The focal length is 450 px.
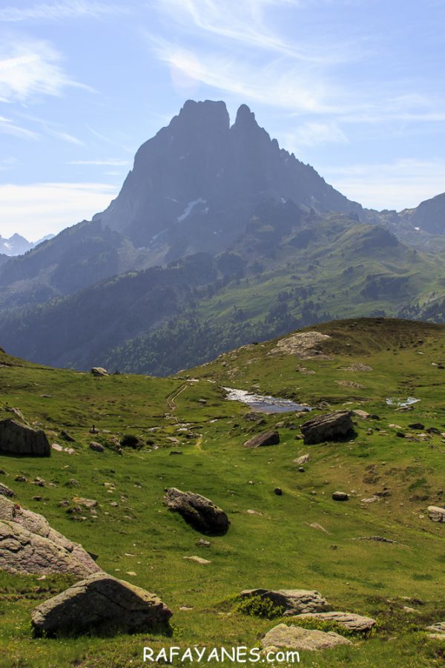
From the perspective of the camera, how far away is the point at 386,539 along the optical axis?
4047 centimetres

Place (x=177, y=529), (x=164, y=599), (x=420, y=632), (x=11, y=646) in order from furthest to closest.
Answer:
(x=177, y=529)
(x=164, y=599)
(x=420, y=632)
(x=11, y=646)

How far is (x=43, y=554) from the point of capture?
24312 millimetres

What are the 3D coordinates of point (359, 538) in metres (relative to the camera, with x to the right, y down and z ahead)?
(12.48, 18.63, 40.97)

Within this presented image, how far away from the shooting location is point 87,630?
18.5 m

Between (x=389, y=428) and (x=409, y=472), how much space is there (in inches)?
772

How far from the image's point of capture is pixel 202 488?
160ft

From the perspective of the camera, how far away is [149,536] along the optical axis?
111 ft

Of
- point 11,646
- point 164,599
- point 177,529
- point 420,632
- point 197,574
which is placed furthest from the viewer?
point 177,529

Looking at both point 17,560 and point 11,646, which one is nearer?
point 11,646

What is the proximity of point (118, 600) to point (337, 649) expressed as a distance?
947 cm

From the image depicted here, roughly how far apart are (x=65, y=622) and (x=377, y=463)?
47376mm

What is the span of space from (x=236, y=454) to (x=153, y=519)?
3612 cm

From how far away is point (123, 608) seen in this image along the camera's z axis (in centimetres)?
1939

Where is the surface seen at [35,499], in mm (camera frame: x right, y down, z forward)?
(-14183, 12604, 34156)

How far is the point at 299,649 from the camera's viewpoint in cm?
1841

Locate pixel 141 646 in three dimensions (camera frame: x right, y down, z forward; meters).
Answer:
(-3.17, 12.21, 17.55)

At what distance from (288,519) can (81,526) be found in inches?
835

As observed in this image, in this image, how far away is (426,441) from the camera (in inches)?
2522

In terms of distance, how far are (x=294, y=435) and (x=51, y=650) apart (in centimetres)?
6297

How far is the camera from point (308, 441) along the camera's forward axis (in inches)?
2771

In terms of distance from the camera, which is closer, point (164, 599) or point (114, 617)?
point (114, 617)
